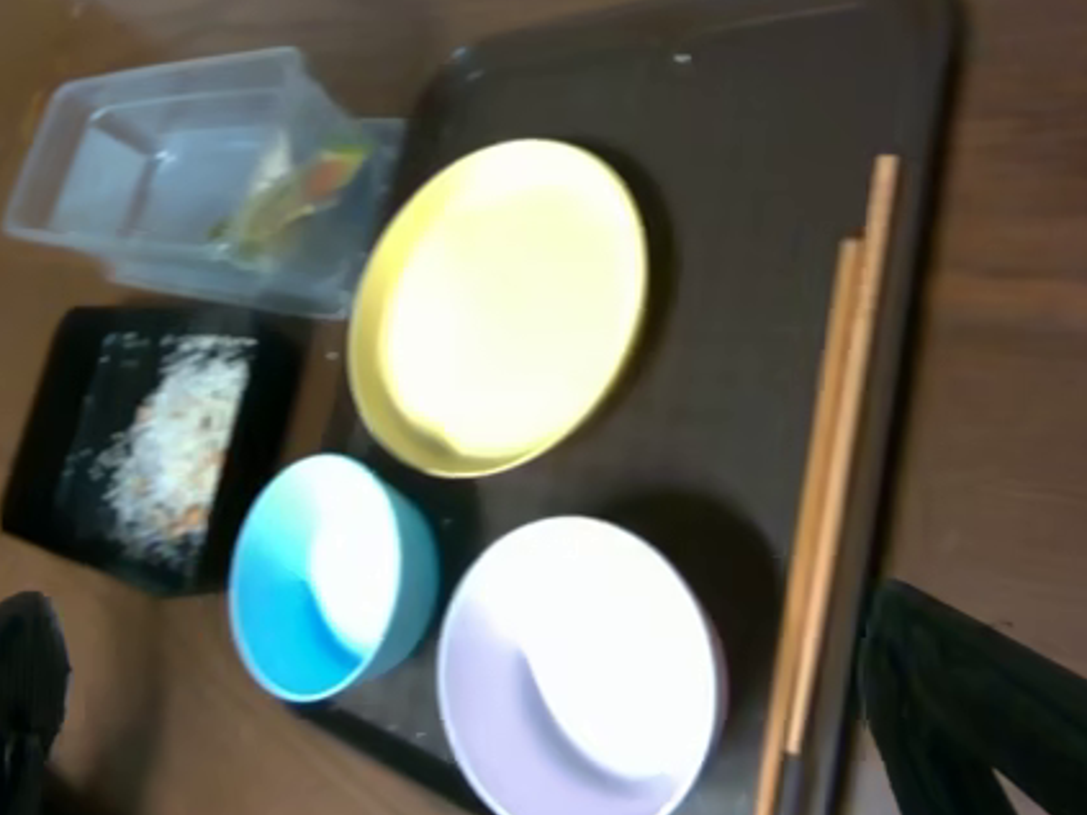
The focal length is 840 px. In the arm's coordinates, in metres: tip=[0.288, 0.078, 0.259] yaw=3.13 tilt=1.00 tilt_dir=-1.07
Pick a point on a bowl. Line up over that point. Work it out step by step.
Bowl: pixel (584, 682)
Where the gripper would land: (907, 690)
Error right in the image ≈ -0.124 m
Error up in the image ≈ 0.004 m
Image right, in the arm's axes = (cos(yaw), sin(yaw)) = (cos(3.13), sin(3.13)) = (-1.000, 0.012)
Image up, in the arm's axes = (-sin(yaw), cos(yaw)) = (-0.012, -1.000)
Move = error right × image right + error up × image up = -0.124 × (-1.000, 0.012) + 0.004 × (-0.012, -1.000) = (0.124, -0.005) m
New position = tip + move = (0.288, 0.078) + (0.124, -0.005) = (0.412, 0.073) m
Length of the move = √(0.124² + (-0.005)²) = 0.124 m
Lined up to begin with (within 0.02 m)? 0.124 ≥ 0.02, so no
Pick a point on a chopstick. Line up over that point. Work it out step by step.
Chopstick: pixel (857, 286)
Where the gripper would land: (907, 690)
Error right in the image ≈ 0.009 m, ignoring height (the point only appears left of the landing spot because of the viewpoint)
Error up in the image ≈ 0.152 m
Image right, in the arm's axes = (cos(yaw), sin(yaw)) = (cos(3.13), sin(3.13)) = (-1.000, 0.012)
Image up, in the arm's axes = (-sin(yaw), cos(yaw)) = (-0.012, -1.000)
Move = error right × image right + error up × image up = 0.009 × (-1.000, 0.012) + 0.152 × (-0.012, -1.000) = (-0.011, -0.152) m
New position = tip + move = (0.288, 0.078) + (-0.011, -0.152) = (0.277, -0.074) m
Length of the move = √((-0.011)² + (-0.152)²) = 0.152 m
Lined up to begin with (within 0.02 m)? 0.152 ≥ 0.02, so no
